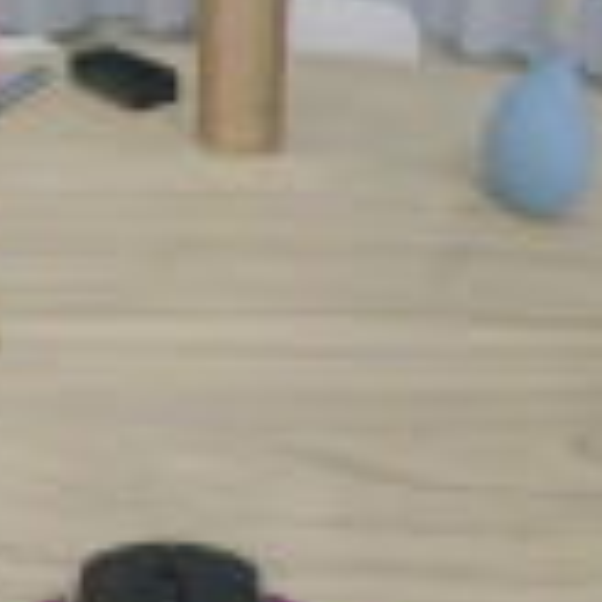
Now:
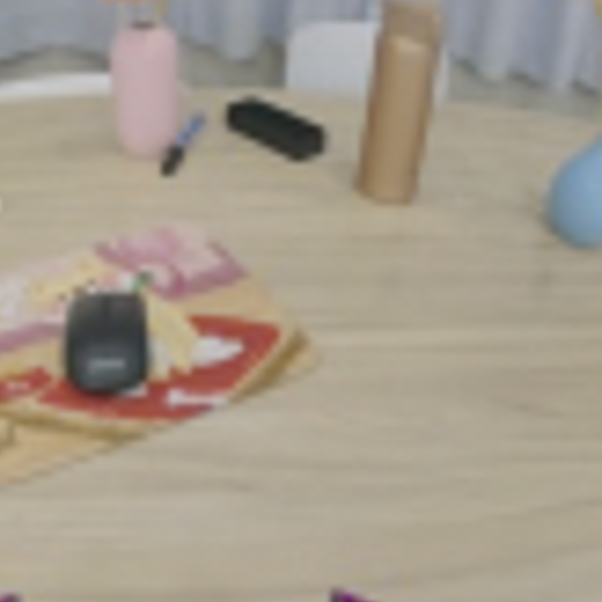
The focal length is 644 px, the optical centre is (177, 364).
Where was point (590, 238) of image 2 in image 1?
[548, 205]
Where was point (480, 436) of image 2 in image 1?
[220, 508]
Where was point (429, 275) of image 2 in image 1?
[250, 242]
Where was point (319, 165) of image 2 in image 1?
[164, 113]
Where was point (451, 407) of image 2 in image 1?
[183, 448]
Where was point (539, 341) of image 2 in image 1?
[415, 345]
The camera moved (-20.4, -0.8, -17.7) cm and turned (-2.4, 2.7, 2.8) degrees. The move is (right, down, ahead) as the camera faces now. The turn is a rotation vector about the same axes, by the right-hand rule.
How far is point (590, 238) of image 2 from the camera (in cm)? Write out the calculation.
Match in image 1: (548, 205)
Lens distortion: too large to triangulate
Depth by eye ~ 55.6 cm
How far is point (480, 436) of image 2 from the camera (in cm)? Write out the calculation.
Match in image 1: (220, 508)
Lens distortion: too large to triangulate
Depth by eye ~ 41.2 cm
